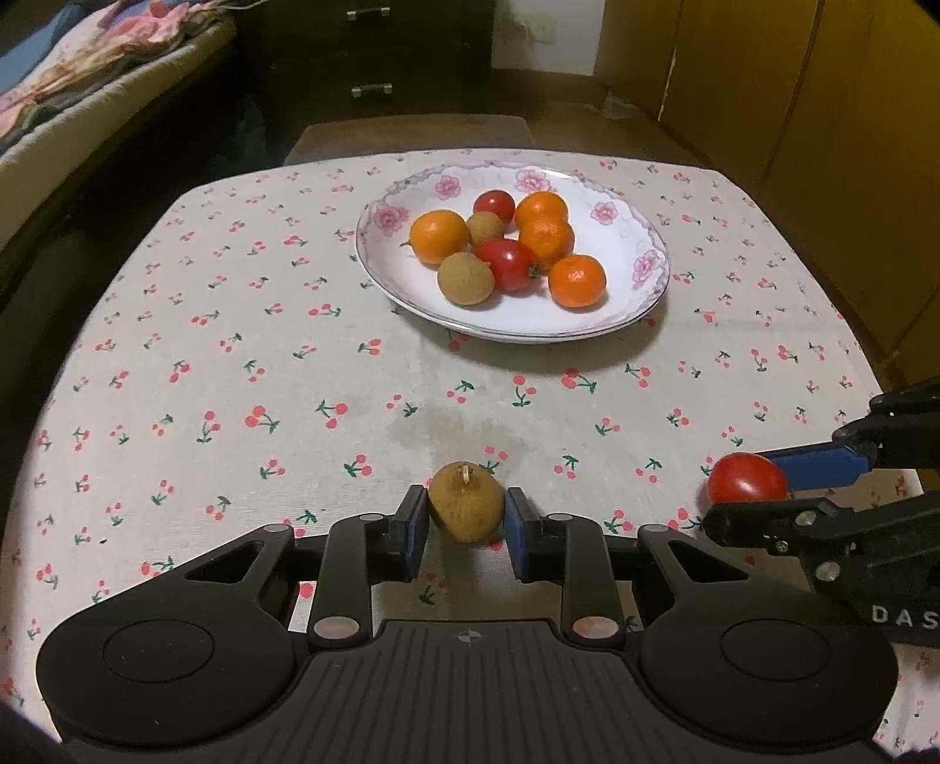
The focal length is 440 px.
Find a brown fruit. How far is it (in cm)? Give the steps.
Position in the image: (465, 494)
Edges: (437, 471), (495, 529)
Span in the image = √((495 - 437)² + (529 - 471)²) = 82 px
Actual span ≈ 2.9 cm
Depth = focal length · actual span / span in the image = 440 · 2.9 / 82 = 15.6 cm
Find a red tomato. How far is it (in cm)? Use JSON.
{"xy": [739, 476], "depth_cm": 14.5}
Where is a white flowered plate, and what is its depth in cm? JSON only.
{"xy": [611, 231], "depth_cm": 27.9}
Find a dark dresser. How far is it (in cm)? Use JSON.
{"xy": [318, 59], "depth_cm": 73.2}
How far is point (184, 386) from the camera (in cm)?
21.0
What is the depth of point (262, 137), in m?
0.807
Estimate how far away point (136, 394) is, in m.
0.204
